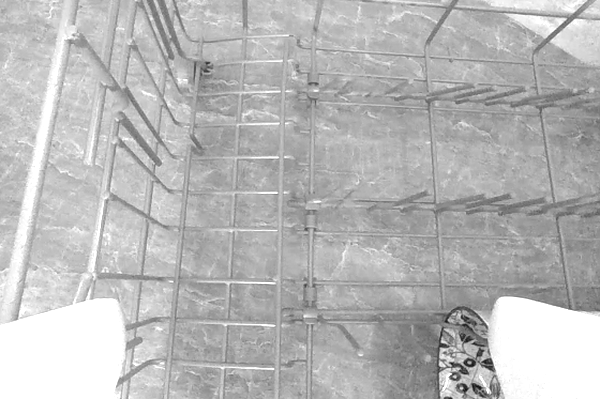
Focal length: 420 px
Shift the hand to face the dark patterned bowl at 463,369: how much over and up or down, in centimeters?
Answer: right 11.6; down 20.1
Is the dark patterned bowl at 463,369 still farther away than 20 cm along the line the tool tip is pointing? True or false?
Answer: False
